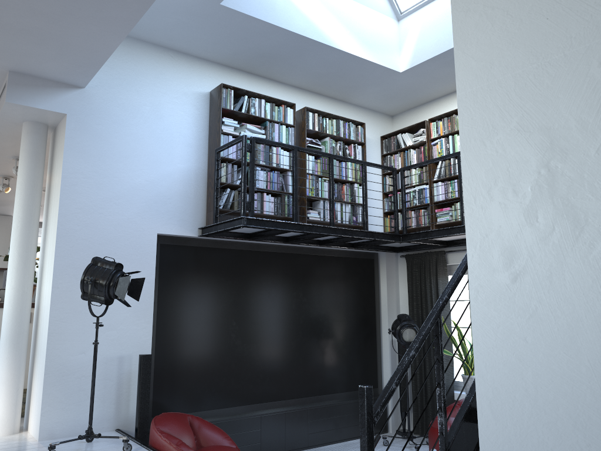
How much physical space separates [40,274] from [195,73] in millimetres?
2743

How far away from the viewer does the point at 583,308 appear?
1002mm

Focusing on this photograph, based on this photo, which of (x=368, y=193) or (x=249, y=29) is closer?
(x=249, y=29)

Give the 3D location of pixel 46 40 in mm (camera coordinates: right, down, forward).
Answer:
(-2101, -1357, 4294)

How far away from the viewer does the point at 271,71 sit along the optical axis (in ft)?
21.1

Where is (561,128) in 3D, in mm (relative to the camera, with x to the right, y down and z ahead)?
(540, -157, 1077)

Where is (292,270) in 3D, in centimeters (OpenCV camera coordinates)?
(-10, 83, 656)

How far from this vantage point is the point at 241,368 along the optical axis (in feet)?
19.4

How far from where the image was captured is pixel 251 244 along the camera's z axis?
6251 mm

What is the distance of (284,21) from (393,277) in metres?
3.88

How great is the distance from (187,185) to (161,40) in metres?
1.61

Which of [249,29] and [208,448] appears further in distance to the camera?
[249,29]

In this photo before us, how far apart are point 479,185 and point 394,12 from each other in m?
5.86

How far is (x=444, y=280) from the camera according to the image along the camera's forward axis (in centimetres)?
676

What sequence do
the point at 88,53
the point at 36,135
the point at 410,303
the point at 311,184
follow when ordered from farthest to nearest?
1. the point at 410,303
2. the point at 311,184
3. the point at 36,135
4. the point at 88,53

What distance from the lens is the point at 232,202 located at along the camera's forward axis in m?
5.81

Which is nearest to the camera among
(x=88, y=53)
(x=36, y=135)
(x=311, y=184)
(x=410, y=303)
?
(x=88, y=53)

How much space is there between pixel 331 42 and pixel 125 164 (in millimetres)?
2611

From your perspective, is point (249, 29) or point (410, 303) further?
point (410, 303)

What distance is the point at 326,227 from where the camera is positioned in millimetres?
5636

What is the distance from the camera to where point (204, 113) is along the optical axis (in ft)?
19.7

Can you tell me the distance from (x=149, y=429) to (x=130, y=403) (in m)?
0.36

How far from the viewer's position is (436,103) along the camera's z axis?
7.32 metres
